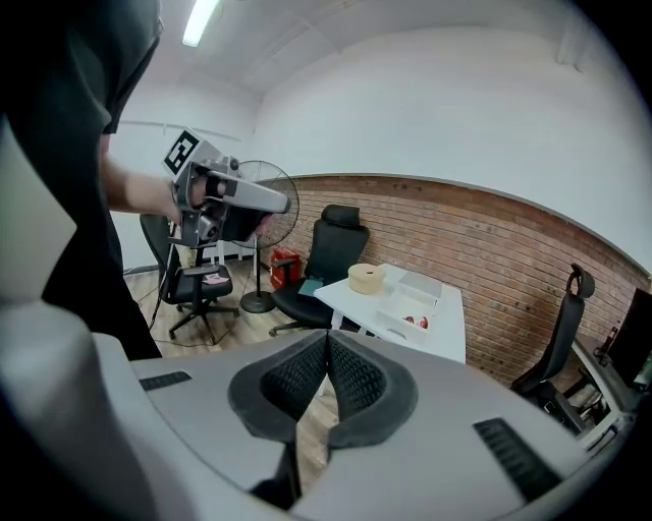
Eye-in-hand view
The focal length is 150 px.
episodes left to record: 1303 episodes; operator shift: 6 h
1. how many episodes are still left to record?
There are 1303 episodes left to record.
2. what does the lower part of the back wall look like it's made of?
It looks like it's made of reddish-brown brick.
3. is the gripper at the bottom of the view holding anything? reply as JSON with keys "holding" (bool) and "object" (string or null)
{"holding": false, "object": null}
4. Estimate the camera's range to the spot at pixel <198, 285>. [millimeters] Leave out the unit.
845
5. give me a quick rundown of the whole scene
It's an office or lab-like room with white upper walls, a brick lower section and several black office chairs. A white table in the middle has a beige roll and a white tray with small red items, and a desk with a dark screen is at the right. A person in dark clothes stands at the left holding a gripper device, with a standing fan behind it.
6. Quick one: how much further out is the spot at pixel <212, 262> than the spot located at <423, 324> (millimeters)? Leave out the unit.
1864
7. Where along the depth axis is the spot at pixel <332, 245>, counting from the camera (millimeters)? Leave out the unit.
1342
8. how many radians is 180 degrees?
π radians, about 3.1416
